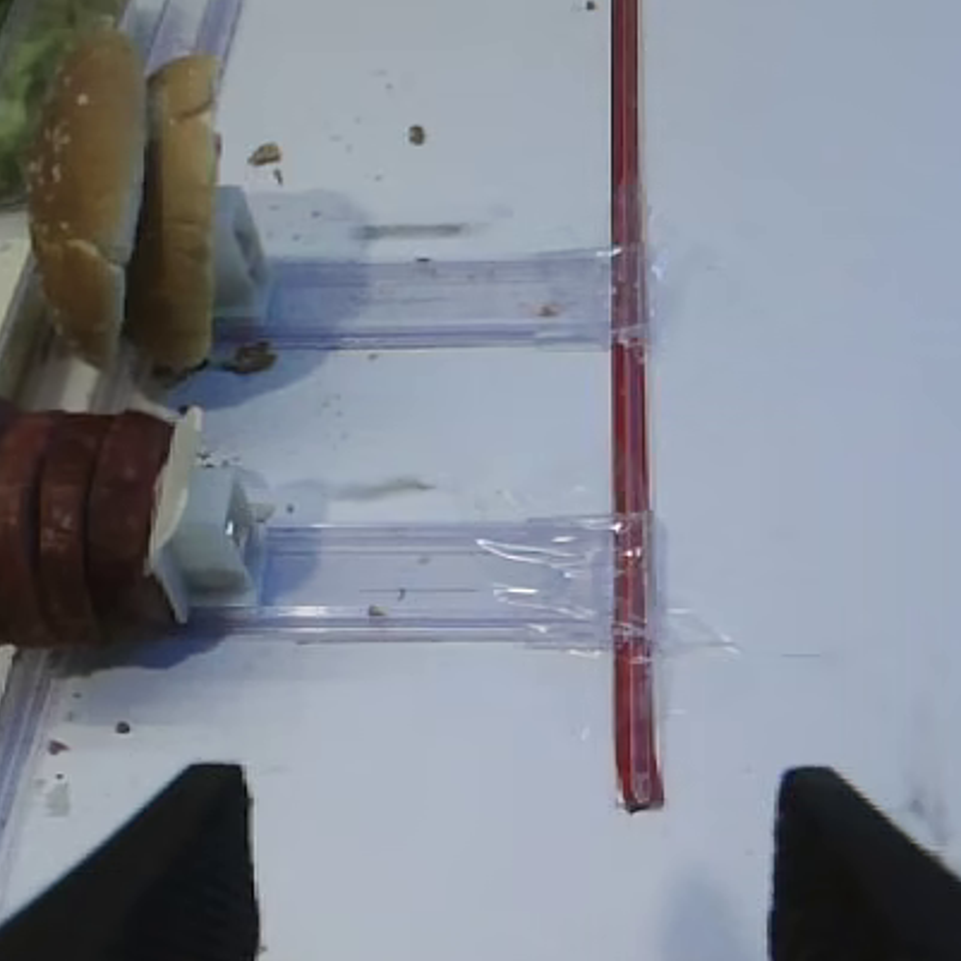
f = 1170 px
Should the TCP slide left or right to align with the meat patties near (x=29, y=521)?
left
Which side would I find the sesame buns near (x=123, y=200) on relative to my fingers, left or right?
left
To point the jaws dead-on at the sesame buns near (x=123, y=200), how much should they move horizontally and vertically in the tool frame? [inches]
left by 3.9, then up by 1.7
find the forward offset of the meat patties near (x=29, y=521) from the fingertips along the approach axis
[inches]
6.6
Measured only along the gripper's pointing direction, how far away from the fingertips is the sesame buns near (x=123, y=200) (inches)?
8.4
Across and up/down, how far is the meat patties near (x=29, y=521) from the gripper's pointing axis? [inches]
left by 4.6, then down by 1.1
